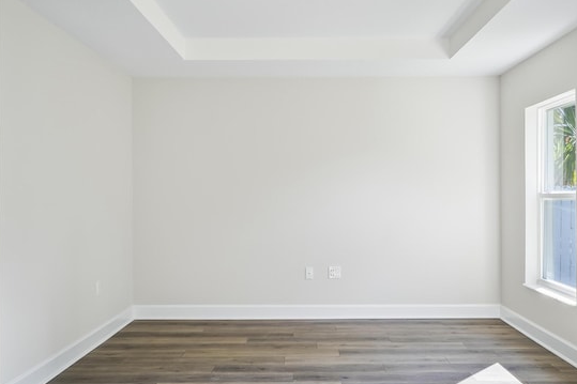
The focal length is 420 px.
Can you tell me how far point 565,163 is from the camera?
3.36 meters

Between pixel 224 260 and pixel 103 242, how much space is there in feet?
3.80

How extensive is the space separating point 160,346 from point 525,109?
3809 millimetres

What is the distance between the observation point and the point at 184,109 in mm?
4426

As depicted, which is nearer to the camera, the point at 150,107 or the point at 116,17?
the point at 116,17

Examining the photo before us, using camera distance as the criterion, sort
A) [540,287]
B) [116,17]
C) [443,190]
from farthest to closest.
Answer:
1. [443,190]
2. [540,287]
3. [116,17]

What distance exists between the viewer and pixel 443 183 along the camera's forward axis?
4.27 metres

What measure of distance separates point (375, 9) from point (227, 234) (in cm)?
251

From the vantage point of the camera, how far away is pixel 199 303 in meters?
4.37

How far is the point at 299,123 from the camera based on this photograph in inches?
172

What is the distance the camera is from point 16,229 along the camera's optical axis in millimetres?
2658

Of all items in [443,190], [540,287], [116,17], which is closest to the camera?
[116,17]

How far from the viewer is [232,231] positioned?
172 inches

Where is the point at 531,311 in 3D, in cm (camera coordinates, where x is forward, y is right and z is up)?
(363, 214, -106)

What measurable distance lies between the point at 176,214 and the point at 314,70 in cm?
201

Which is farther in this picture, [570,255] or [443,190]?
[443,190]

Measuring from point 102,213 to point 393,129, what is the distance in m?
2.88

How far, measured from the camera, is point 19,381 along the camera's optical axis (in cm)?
265

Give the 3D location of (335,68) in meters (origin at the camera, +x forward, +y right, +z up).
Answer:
(4.00, 0.45, 1.16)

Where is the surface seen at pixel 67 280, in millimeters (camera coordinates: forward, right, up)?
(3218, -1642, -664)

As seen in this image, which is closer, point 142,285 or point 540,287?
point 540,287

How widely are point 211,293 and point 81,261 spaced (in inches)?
53.6

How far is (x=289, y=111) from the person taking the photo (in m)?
4.37
